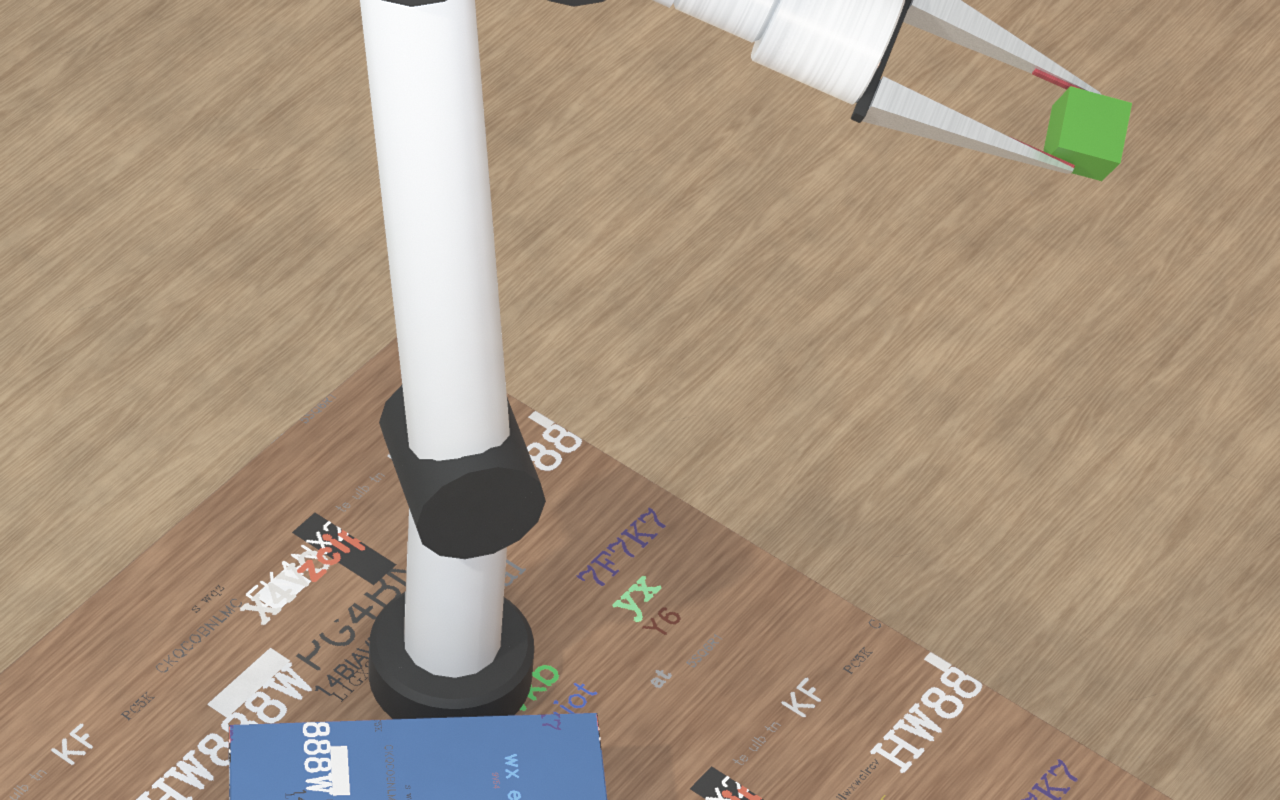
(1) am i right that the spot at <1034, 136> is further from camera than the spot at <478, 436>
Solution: Yes
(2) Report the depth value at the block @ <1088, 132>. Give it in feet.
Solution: About 6.8 feet
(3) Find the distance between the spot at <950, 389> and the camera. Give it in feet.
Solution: About 11.0 feet
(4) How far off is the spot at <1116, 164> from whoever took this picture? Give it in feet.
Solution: About 6.8 feet
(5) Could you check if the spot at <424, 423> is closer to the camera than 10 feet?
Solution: Yes
